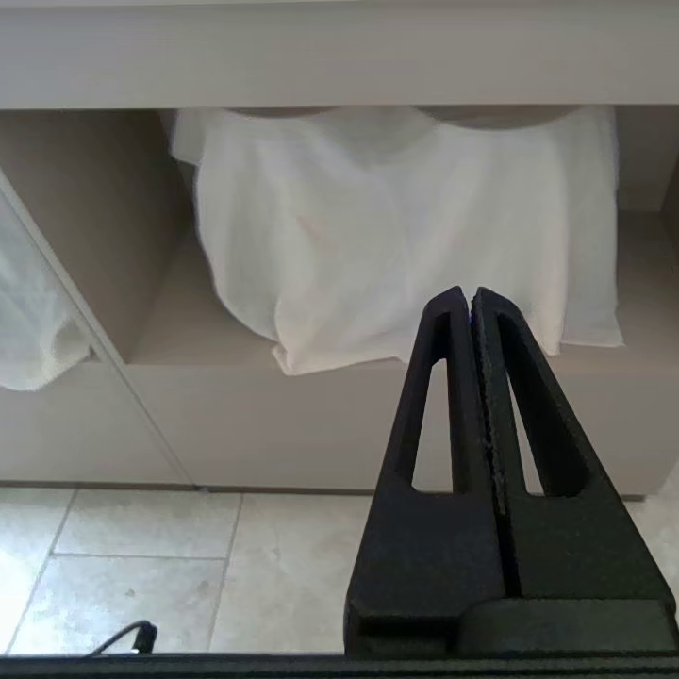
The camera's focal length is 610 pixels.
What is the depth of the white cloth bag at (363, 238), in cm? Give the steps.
True size ≈ 53.3 cm
Opposite edges: (202, 242), (615, 234)
Size in the image = √((615 - 202)² + (242 - 234)²) = 413 px
Depth = focal length · true size / size in the image = 610 · 53.3 / 413 = 78.7 cm
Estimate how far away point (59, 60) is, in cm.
51.7
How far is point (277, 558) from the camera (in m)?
1.09
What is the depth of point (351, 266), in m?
0.79
